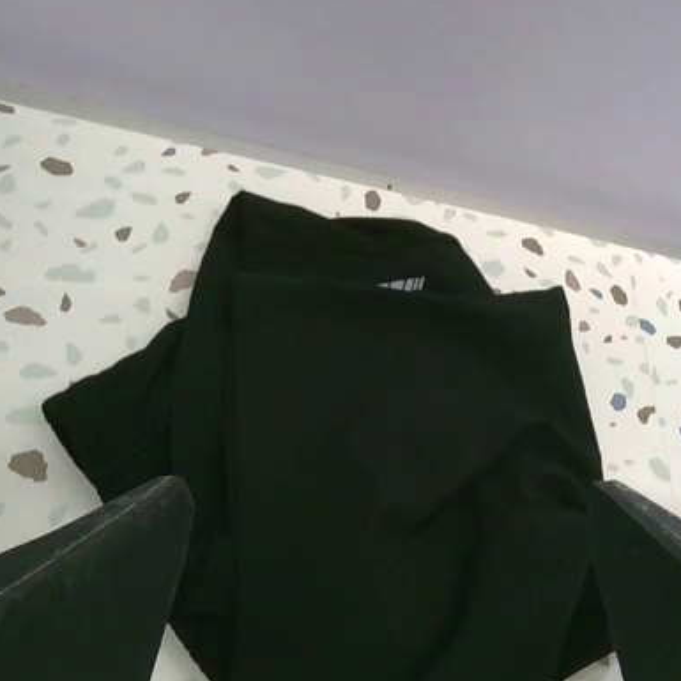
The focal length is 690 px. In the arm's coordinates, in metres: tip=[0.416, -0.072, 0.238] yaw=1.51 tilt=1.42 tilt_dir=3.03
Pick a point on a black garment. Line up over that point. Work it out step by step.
Black garment: pixel (382, 446)
Where the gripper would land: (278, 659)
Error right in the picture ≈ 0.039 m
Error up in the picture ≈ 0.100 m
Picture right, in the arm's axes = (cos(yaw), sin(yaw)) = (cos(1.51), sin(1.51)) = (0.061, 0.998)
Picture up, in the arm's axes = (-sin(yaw), cos(yaw)) = (-0.998, 0.061)
Move = error right · picture right + error up · picture up = 0.039 · (0.061, 0.998) + 0.100 · (-0.998, 0.061) = (-0.097, 0.045) m
Target = tip + move = (0.416, -0.072) + (-0.097, 0.045) = (0.319, -0.027) m
Distance to move = √((-0.097)² + 0.045²) = 0.107 m
Lined up to begin with (within 0.02 m)? 0.107 ≥ 0.02, so no
